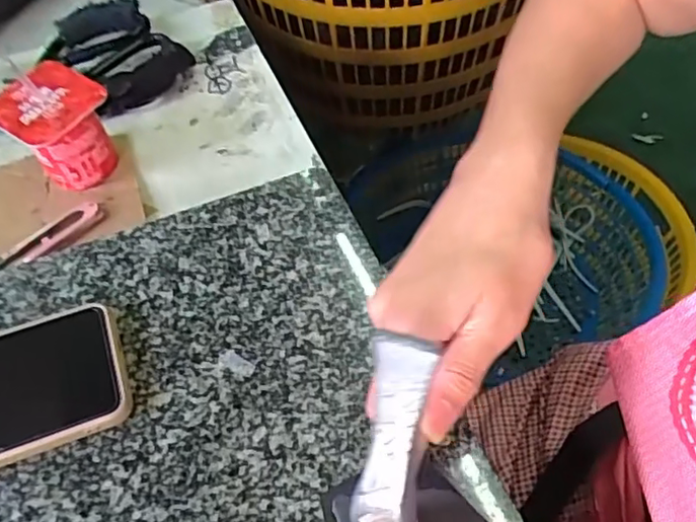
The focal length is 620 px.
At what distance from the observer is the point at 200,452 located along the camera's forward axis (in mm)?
329

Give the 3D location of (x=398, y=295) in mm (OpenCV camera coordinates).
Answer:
(23, 15, 276)

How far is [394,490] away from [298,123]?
33.5cm

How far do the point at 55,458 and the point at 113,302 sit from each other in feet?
0.316

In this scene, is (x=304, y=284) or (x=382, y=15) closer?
(x=304, y=284)

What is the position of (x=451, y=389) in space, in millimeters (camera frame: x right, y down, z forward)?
(44, 54, 259)

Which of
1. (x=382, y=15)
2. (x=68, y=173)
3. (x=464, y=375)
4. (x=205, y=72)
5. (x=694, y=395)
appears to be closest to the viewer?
(x=464, y=375)

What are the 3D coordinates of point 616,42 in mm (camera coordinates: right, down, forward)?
(152, -123, 349)

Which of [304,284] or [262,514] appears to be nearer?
[262,514]

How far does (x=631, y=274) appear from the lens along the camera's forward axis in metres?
1.077

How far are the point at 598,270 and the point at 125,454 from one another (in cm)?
96.8

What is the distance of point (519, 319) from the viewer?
10.57 inches

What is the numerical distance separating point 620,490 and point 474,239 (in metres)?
0.230

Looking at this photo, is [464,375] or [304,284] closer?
[464,375]

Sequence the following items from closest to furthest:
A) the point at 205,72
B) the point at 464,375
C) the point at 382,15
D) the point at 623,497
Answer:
the point at 464,375 < the point at 623,497 < the point at 205,72 < the point at 382,15

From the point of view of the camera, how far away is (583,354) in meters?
0.498

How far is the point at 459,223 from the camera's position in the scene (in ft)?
0.935

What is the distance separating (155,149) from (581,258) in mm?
867

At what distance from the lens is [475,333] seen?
263mm

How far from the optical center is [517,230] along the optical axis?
27.5 cm

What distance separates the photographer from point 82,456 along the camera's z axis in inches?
13.01

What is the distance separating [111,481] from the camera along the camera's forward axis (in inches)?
12.70

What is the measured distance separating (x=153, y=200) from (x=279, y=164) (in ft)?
0.308
